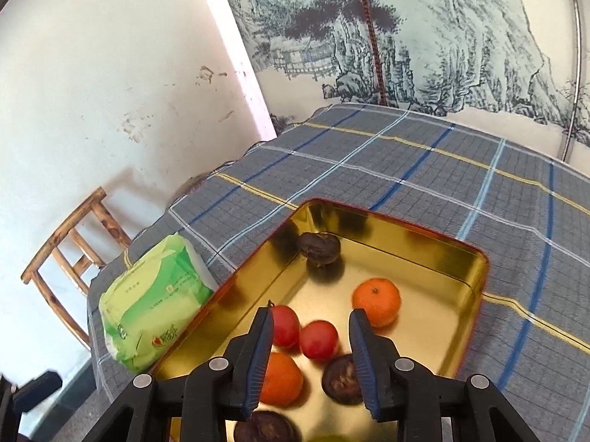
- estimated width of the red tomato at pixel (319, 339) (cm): 2.8
